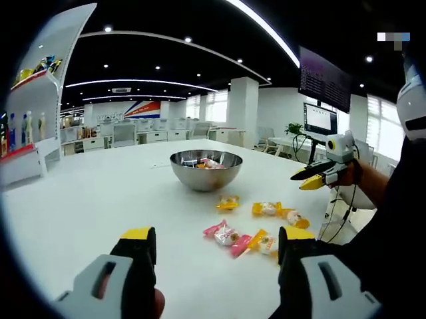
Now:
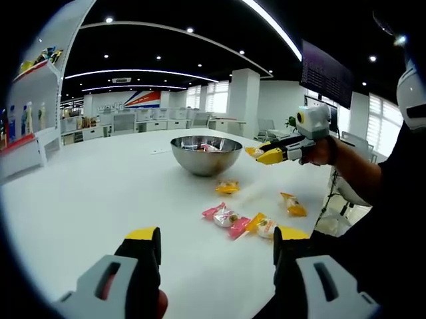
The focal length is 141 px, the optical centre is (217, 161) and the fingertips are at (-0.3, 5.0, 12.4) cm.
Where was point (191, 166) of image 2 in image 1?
[191, 182]
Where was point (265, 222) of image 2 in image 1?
[267, 240]
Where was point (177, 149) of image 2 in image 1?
[176, 166]
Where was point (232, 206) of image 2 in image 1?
[233, 223]
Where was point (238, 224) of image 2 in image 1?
[240, 242]
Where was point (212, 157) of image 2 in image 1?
[212, 173]
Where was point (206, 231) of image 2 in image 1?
[207, 249]
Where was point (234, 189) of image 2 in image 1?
[235, 205]
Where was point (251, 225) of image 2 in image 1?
[253, 243]
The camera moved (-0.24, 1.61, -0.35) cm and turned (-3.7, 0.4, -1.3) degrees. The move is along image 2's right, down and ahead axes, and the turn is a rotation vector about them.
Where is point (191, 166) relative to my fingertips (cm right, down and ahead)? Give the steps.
Match in image 1: (191, 182)
Lens distortion: small
Corrected for the turn = (191, 182) rotated by (3.7, -0.4, 1.3) degrees = (190, 172)
Parallax in y = 172 - 166 = 6 px, too small to triangulate
Depth ≈ 32.9 cm
Right of the camera = (x - centre x) × depth / focal length = (191 - 217) × 32.9 / 141 = -6.1 cm
Down from the camera = (y - centre y) × depth / focal length = (166 - 161) × 32.9 / 141 = 1.2 cm
Offset = (right, down, depth) - fingertips = (-6.1, 1.2, 32.9) - (-0.3, 5.0, 12.4) = (-5.8, -3.8, 20.5) cm
Between the fingers? no
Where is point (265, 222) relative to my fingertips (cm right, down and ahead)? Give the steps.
Match in image 1: (267, 240)
Lens distortion: too large to triangulate
Depth ≈ 20.1 cm
Right of the camera ≈ 7.8 cm
Down from the camera ≈ 9.8 cm
Offset = (right, down, depth) - fingertips = (7.8, 9.8, 20.1) - (-0.3, 5.0, 12.4) = (8.1, 4.8, 7.7) cm
Between the fingers? no
